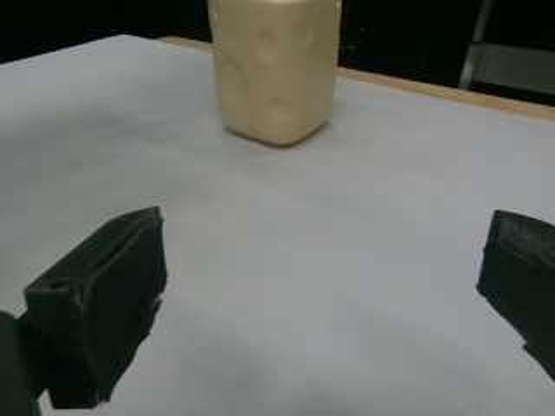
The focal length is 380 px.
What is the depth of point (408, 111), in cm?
37.3
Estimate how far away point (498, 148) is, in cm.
31.2
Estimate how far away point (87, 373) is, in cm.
6.3
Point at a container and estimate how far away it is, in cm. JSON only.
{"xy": [276, 71], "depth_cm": 26.9}
